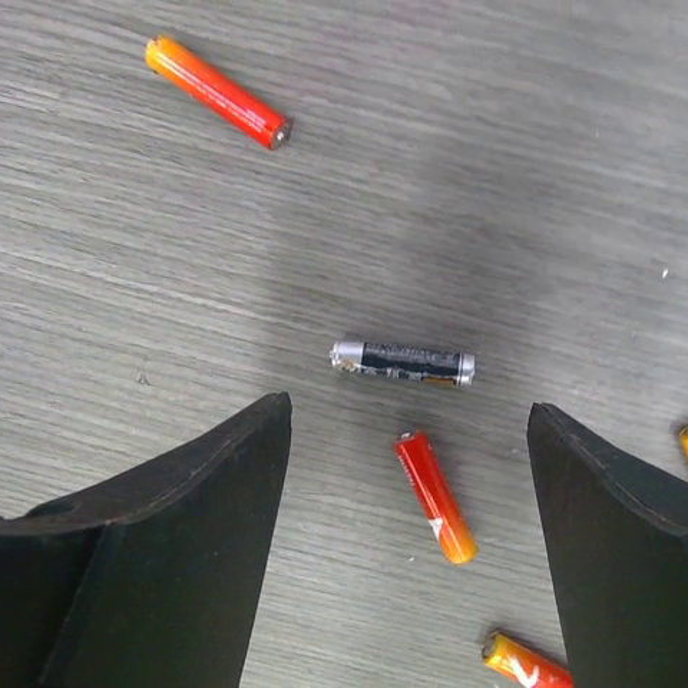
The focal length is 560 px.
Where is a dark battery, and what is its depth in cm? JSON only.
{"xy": [403, 361], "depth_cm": 16.4}
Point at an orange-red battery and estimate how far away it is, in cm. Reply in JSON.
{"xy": [435, 498], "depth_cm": 16.9}
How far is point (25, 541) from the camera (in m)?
0.05
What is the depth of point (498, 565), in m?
0.18
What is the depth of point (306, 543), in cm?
18.1
